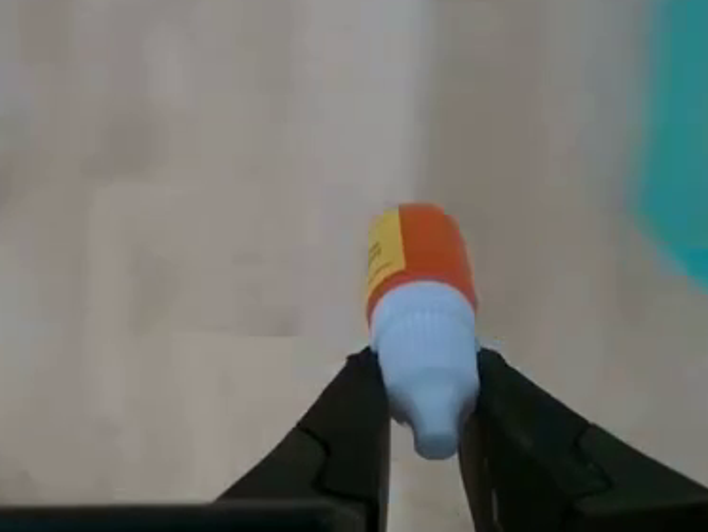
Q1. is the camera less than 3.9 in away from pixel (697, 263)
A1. No

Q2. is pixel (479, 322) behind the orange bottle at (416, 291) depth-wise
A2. Yes

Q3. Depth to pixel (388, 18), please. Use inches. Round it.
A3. 9

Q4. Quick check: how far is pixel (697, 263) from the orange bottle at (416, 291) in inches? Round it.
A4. 7

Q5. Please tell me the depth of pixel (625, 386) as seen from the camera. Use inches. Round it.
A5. 10

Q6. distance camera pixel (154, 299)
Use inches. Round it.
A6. 11

